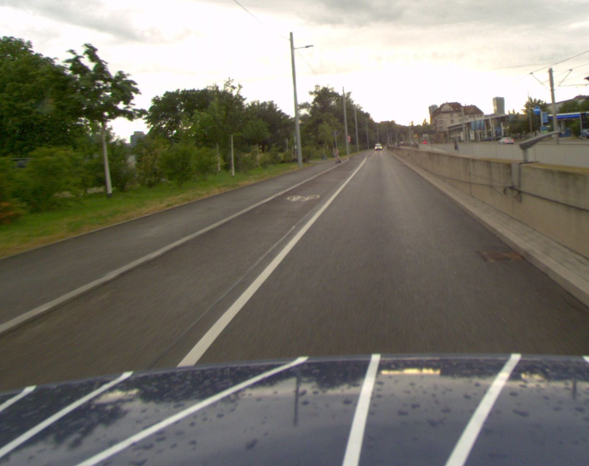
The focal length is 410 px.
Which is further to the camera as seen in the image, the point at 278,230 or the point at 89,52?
the point at 89,52

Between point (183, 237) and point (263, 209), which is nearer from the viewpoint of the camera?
point (183, 237)

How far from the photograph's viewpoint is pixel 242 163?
2712cm

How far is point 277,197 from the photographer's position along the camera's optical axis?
1407 cm

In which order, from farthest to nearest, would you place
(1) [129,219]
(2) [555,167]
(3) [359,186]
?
1. (2) [555,167]
2. (3) [359,186]
3. (1) [129,219]

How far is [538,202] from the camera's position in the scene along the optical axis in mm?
5388

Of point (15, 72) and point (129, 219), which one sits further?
point (15, 72)

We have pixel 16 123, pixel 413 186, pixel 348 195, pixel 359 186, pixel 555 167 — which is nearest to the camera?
pixel 348 195

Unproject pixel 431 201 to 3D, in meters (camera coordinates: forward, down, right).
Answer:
(11.29, -0.83, 3.92)

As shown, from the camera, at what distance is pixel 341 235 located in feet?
26.1

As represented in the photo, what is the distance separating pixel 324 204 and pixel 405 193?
2.97m

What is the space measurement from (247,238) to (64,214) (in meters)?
7.47

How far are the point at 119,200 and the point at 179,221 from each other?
6.77 metres

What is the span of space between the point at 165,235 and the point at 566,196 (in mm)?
7474

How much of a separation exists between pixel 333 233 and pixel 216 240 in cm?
217

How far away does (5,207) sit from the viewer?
428 inches

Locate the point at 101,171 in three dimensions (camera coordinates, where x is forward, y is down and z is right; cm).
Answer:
(2000, -286, -814)

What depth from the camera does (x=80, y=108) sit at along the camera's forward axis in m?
14.3

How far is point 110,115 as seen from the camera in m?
14.8

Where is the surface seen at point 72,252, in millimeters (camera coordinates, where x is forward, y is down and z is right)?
(8416, 220, -3738)

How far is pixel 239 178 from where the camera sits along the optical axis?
24.0 m

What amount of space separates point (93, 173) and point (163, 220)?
413 inches

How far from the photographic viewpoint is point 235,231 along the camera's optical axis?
9.23 meters
